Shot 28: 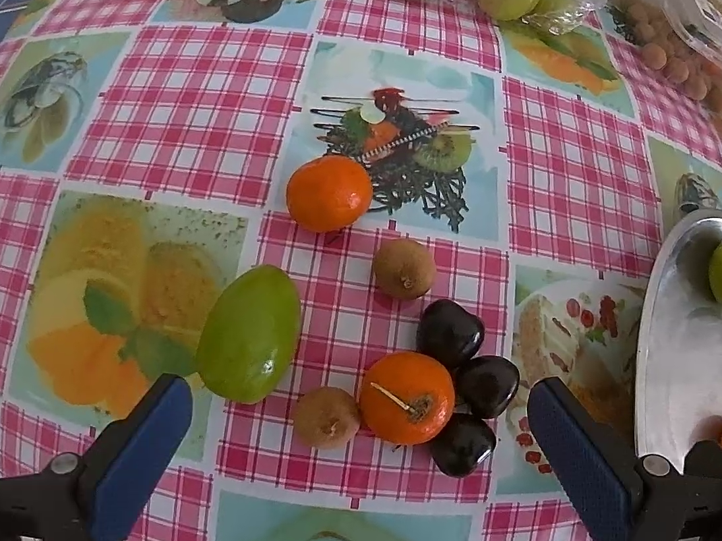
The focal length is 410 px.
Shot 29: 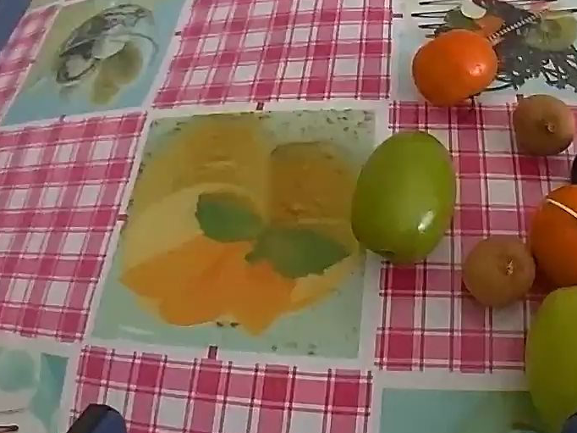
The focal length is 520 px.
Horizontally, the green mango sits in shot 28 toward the left.
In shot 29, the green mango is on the right.
